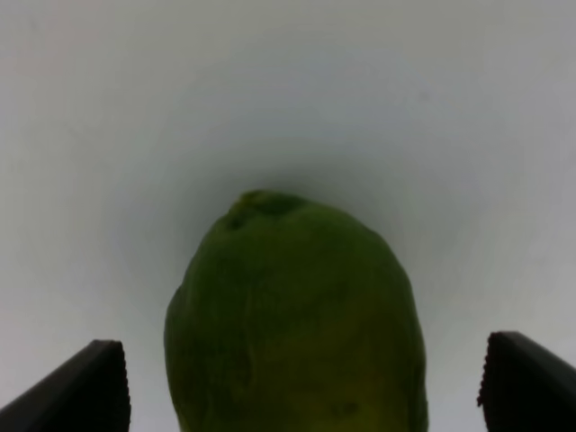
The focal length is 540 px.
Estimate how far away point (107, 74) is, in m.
0.146
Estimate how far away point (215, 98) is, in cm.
14.8
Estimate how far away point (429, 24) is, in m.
0.146
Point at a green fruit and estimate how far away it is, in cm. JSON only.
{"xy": [292, 333], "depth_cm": 10.8}
